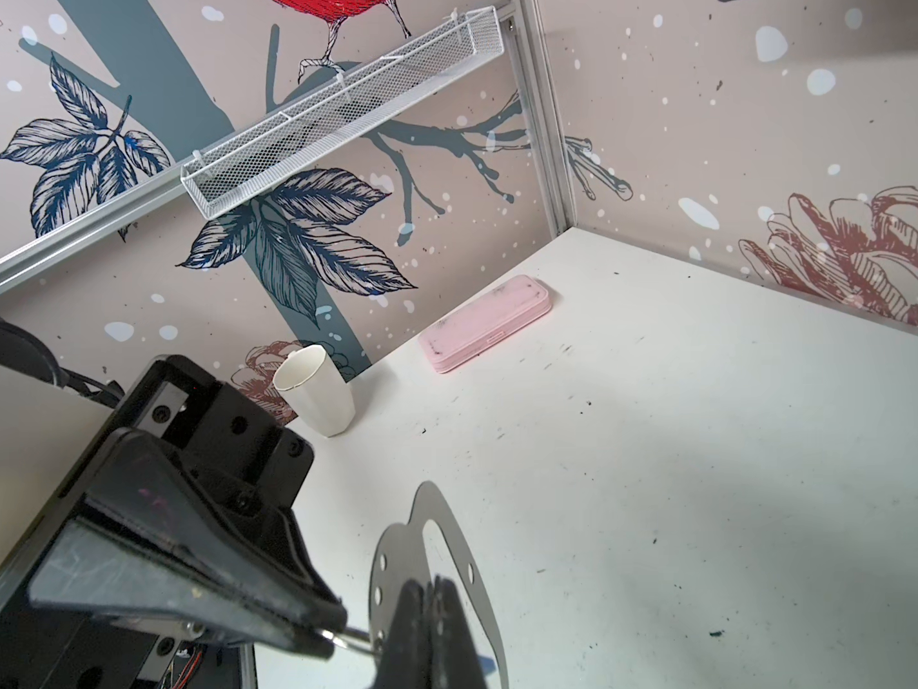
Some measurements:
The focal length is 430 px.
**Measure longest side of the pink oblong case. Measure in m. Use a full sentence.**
A ruler laid along the pink oblong case would read about 0.201 meters.

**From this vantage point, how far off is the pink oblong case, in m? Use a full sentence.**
From the lens, the pink oblong case is about 0.662 meters away.

